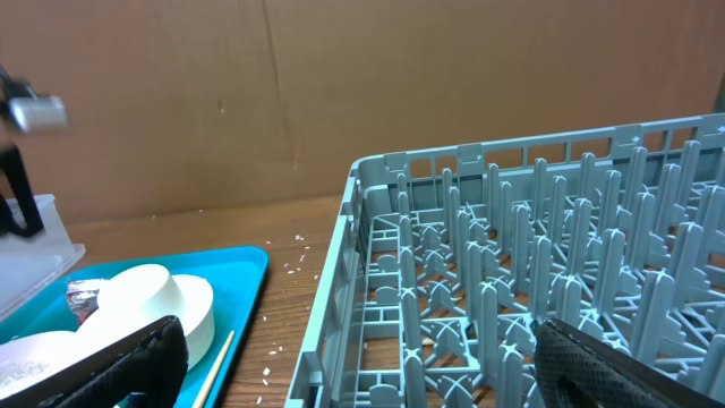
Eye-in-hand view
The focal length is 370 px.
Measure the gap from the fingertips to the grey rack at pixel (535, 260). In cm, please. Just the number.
23.9
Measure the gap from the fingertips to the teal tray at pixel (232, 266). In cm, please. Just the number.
41.7
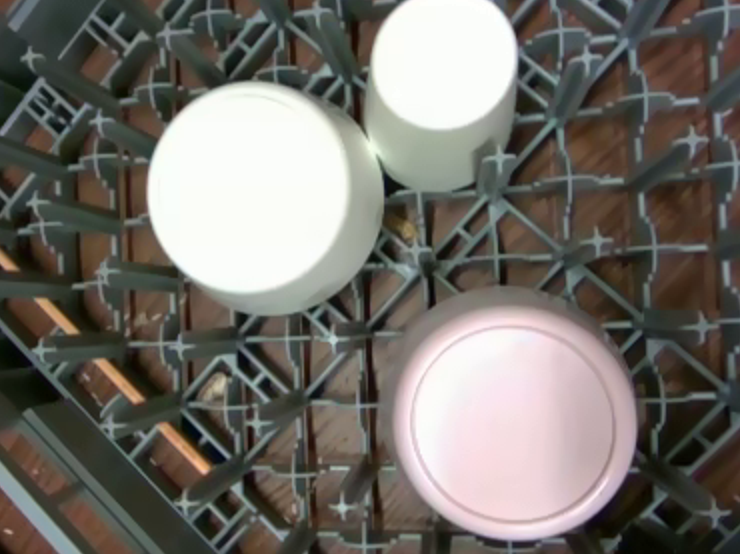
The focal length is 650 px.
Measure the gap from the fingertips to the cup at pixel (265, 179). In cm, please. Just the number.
22.3
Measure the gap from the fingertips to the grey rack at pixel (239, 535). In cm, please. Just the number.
30.7
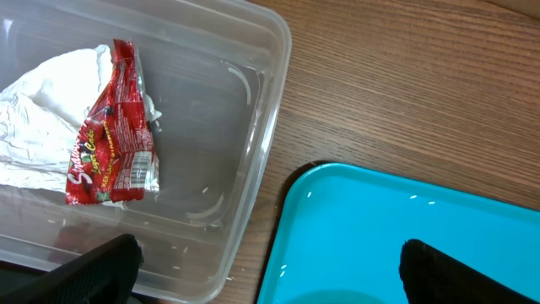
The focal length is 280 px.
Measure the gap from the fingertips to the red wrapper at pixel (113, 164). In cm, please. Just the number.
18.4
